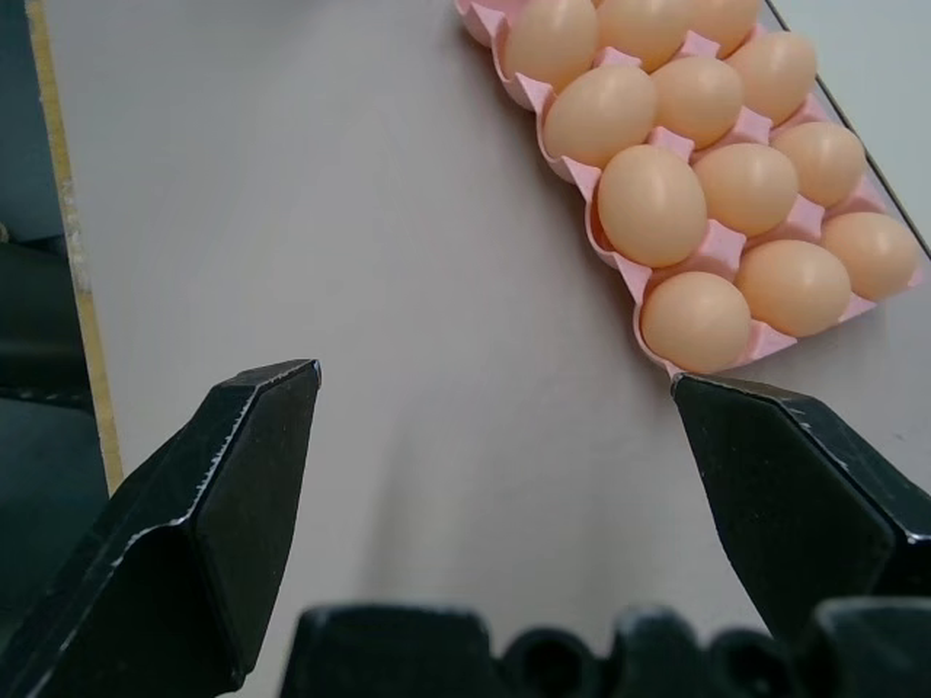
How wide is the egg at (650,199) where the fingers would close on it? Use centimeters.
Approx. 3.7 cm
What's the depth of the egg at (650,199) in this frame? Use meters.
Approx. 0.214 m
